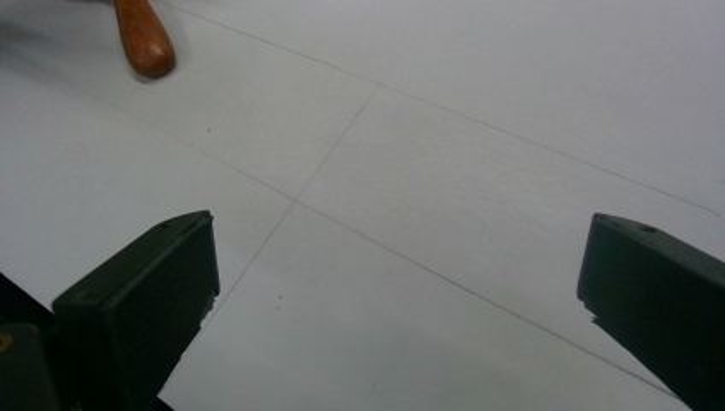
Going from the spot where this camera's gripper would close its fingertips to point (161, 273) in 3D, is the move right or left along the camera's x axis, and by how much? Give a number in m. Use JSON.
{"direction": "left", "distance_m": 0.046}

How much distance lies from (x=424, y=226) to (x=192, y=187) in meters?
0.130

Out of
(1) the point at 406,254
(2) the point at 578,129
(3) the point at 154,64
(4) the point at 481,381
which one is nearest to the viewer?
(4) the point at 481,381

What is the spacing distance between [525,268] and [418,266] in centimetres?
5.1

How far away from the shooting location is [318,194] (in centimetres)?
20.1

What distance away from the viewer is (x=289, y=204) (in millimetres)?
200

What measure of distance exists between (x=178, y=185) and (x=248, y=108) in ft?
0.207

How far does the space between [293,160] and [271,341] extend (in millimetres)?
98

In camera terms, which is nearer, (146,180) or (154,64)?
(146,180)

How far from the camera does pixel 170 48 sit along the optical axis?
0.242 m

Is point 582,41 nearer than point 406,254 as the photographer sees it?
No

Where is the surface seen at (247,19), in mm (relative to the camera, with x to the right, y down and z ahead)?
(-84, -135, 269)

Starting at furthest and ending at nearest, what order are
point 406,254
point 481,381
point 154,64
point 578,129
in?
point 154,64 > point 578,129 > point 406,254 > point 481,381

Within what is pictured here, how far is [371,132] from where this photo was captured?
21.7 centimetres

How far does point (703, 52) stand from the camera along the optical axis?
0.229 metres

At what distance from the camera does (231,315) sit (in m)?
0.175

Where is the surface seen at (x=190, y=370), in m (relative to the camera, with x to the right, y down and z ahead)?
(-0.077, 0.074, 0.165)

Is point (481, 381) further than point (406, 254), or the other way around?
point (406, 254)

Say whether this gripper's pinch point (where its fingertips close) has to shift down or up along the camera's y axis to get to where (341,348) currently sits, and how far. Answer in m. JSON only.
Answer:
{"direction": "down", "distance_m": 0.057}

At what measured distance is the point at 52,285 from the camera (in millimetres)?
188

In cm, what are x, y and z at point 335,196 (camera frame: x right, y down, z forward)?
(-1.4, -0.5, 20.0)

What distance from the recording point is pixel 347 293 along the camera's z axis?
0.176 meters

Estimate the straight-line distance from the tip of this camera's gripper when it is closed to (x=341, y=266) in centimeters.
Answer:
7.7

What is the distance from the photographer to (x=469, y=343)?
0.536 ft

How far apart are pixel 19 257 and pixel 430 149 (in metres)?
0.229

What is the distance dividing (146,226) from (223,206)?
0.042m

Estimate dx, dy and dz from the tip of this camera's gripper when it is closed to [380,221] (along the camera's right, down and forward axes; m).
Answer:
(0.001, 0.002, 0.080)
